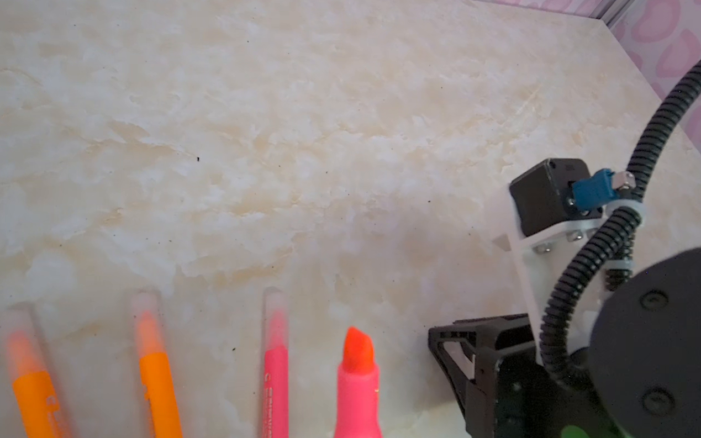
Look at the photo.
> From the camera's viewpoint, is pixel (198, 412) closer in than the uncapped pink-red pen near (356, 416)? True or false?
False
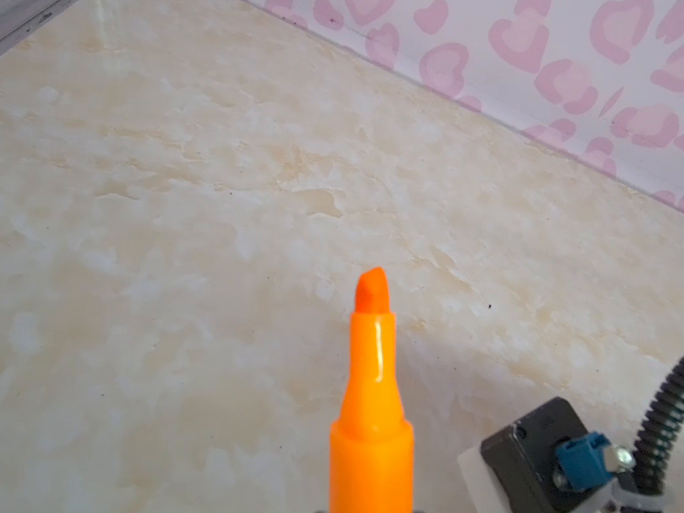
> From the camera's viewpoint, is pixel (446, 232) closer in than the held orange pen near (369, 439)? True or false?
False
